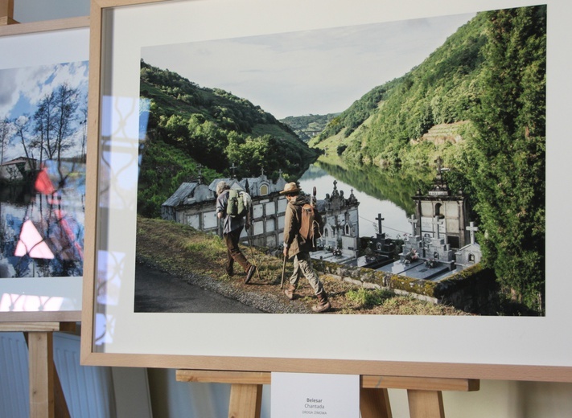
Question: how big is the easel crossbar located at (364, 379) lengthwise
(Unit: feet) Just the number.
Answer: 1.7

